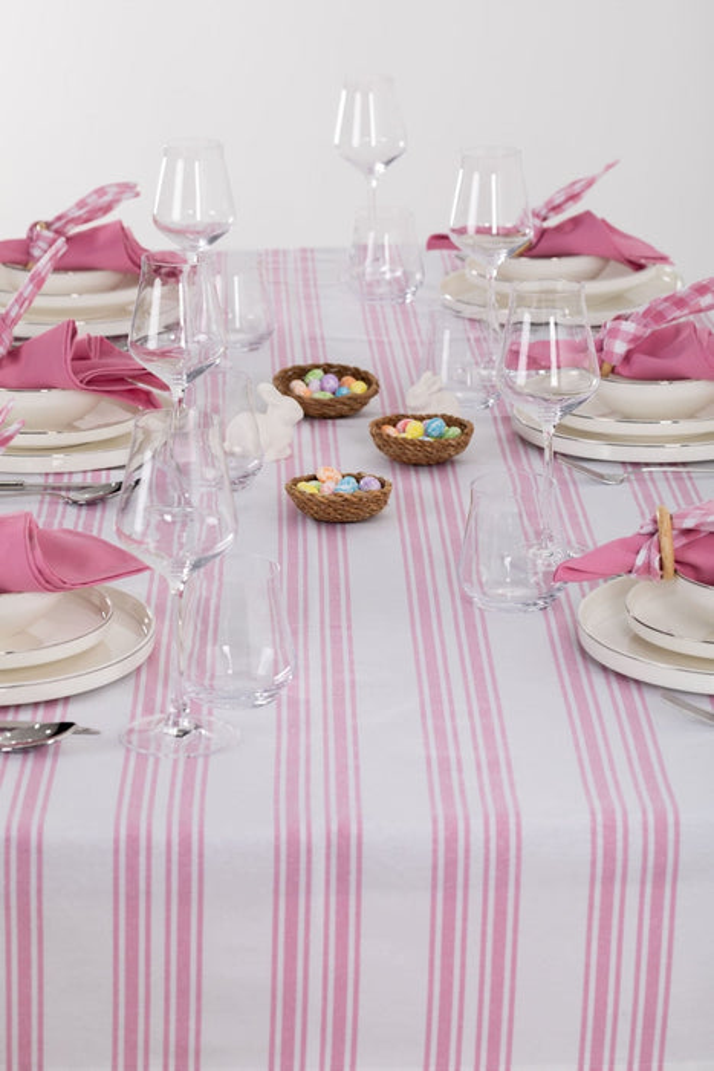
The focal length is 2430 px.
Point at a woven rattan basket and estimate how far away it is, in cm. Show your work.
Pixel: (340, 501)
Edge pixels: (291, 498), (386, 502)
Span in pixels = √((386 - 291)² + (502 - 498)²) = 95 px
Actual span ≈ 8.0 cm
Depth = focal length × actual span / span in pixels = 2430 × 8.0 / 95 = 204.6 cm
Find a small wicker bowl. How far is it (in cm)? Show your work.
Pixel: (327, 403)
Edge pixels: (272, 381), (375, 395)
Span in pixels = √((375 - 272)² + (395 - 381)²) = 104 px
Actual span ≈ 9.8 cm
Depth = focal length × actual span / span in pixels = 2430 × 9.8 / 104 = 229.0 cm
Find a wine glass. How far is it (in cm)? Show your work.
Pixel: (178, 550)
Edge pixels: (175, 412), (178, 755)
Span in pixels = √((178 - 175)² + (755 - 412)²) = 343 px
Actual span ≈ 23.5 cm
Depth = focal length × actual span / span in pixels = 2430 × 23.5 / 343 = 166.5 cm
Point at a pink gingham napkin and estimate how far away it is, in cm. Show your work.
Pixel: (577, 231)
Edge pixels: (433, 234), (668, 259)
Span in pixels = √((668 - 433)² + (259 - 234)²) = 236 px
Actual span ≈ 26.0 cm
Depth = focal length × actual span / span in pixels = 2430 × 26.0 / 236 = 267.7 cm
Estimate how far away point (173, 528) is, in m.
1.658
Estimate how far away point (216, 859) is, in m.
1.611
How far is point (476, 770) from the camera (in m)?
1.672
